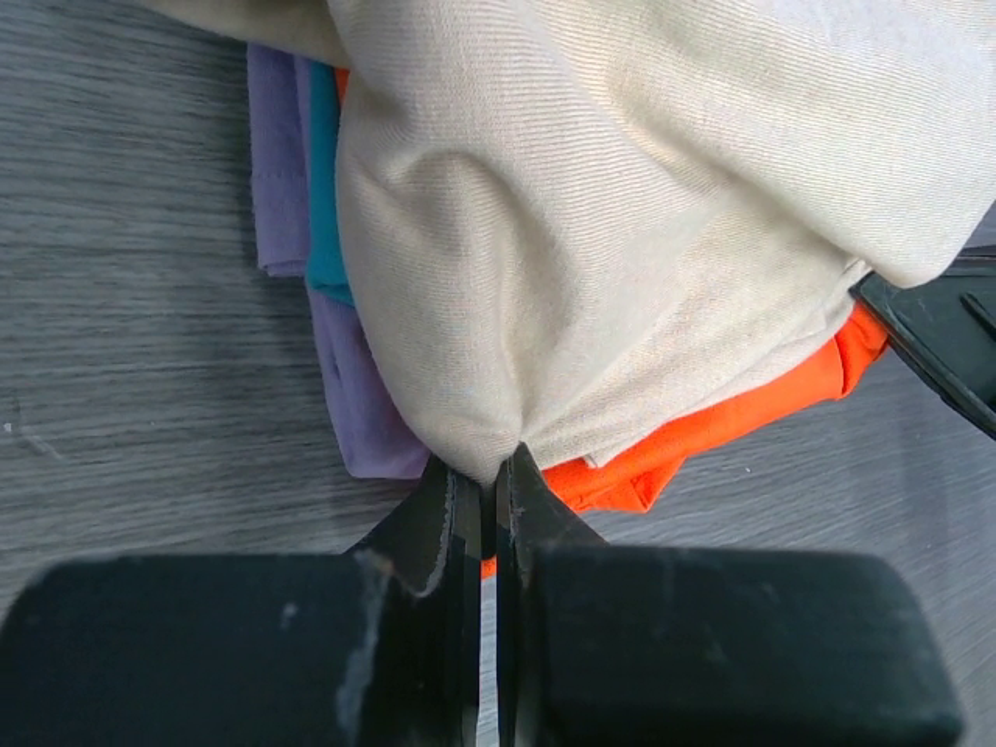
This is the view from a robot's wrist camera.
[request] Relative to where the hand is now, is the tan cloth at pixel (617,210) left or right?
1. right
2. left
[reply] 1
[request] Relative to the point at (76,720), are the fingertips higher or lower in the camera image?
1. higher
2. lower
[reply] 1
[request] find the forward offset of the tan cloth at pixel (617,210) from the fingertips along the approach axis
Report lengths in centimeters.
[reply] 1.3 cm
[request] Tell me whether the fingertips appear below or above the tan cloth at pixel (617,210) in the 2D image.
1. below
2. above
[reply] 1
